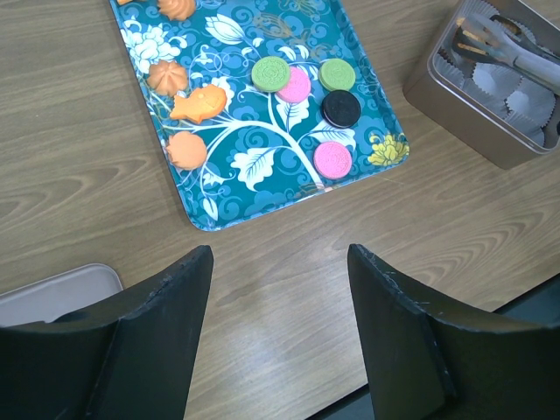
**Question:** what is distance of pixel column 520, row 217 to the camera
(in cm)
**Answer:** 43.3 centimetres

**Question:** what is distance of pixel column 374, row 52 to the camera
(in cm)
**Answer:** 44.1 centimetres

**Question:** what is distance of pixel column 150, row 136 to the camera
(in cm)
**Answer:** 35.3 centimetres

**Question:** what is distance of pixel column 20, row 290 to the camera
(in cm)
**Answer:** 29.5 centimetres

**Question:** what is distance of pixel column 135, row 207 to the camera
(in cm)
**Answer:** 33.4 centimetres

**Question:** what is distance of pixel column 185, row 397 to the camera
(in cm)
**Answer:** 11.0 centimetres

